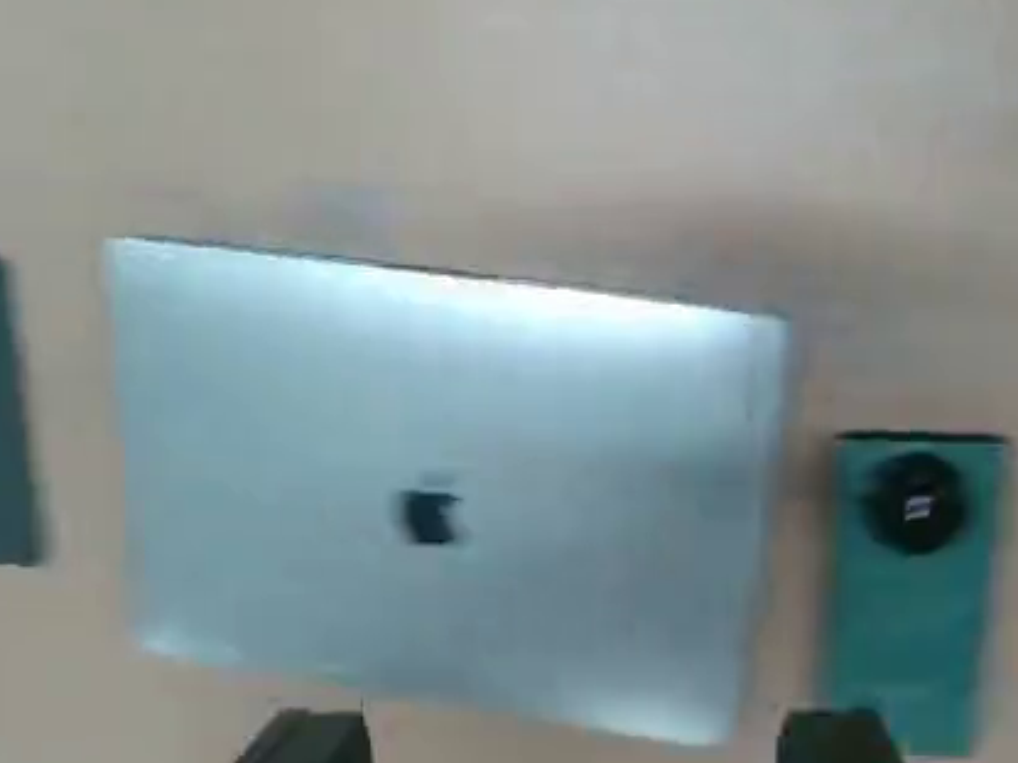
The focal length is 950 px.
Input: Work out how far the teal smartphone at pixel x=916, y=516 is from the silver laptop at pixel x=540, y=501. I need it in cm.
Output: I get 16.3cm.
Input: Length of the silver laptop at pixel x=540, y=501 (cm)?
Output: Estimated 30.4cm.
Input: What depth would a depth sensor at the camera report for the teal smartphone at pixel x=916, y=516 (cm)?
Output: It's about 40.2cm away.
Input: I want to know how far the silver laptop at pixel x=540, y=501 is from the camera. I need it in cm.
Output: 42.5cm from the camera.
